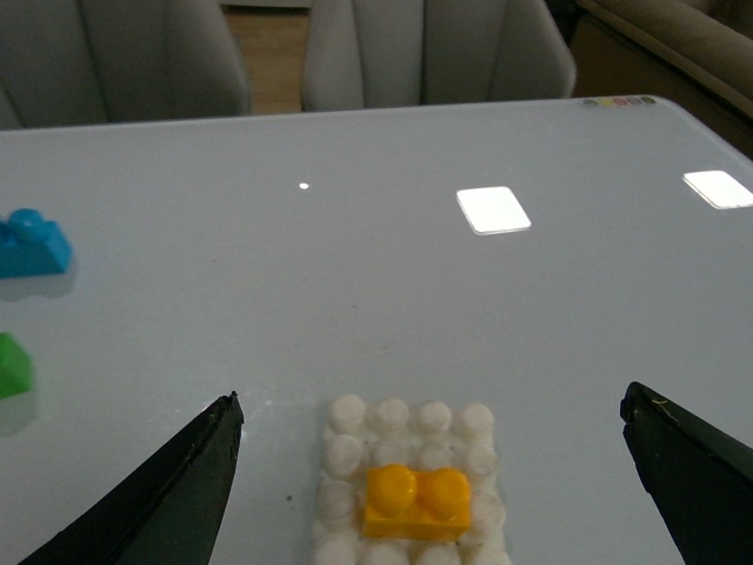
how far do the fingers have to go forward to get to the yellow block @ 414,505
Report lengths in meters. 0.098 m
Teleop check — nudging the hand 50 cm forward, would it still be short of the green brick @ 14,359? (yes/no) no
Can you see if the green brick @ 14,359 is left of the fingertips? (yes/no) yes
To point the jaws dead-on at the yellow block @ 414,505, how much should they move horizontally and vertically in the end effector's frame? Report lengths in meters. right: 0.014 m / down: 0.179 m
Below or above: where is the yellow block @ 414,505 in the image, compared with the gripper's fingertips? below
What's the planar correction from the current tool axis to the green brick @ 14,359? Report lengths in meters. left: 0.274 m / down: 0.145 m
